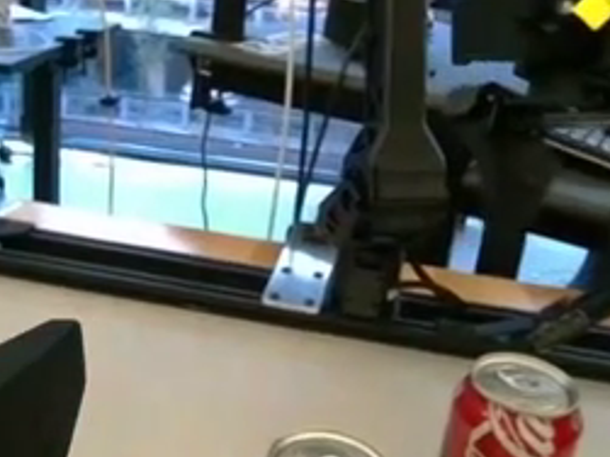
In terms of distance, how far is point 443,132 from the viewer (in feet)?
2.123

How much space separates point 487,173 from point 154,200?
258.4cm

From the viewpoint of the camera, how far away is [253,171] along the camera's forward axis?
10.707 feet

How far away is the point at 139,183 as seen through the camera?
3061 mm

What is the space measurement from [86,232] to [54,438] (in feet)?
2.295

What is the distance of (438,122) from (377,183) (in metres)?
0.078

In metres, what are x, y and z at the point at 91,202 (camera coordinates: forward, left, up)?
(2.748, 0.755, 0.090)

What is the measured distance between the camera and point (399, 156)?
0.607 m

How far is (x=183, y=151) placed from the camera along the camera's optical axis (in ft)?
11.144

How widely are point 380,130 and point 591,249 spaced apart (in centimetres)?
39.3

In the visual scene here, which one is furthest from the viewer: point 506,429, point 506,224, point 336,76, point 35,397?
point 336,76

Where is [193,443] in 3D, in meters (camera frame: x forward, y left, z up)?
(0.512, 0.073, -0.140)

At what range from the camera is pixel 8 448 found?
0.084 metres

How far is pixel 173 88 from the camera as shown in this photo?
3362mm

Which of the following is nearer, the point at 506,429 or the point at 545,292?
the point at 506,429

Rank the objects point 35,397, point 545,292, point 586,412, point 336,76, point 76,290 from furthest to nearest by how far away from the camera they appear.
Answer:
point 336,76 → point 545,292 → point 76,290 → point 586,412 → point 35,397

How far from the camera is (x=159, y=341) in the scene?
619mm

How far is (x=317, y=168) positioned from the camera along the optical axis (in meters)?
1.014

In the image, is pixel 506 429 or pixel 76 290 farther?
pixel 76 290

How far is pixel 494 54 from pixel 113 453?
1.076ft

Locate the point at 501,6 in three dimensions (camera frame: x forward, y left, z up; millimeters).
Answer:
(367, -91, 103)

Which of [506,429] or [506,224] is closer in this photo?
[506,429]

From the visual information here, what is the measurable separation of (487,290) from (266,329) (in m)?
0.225
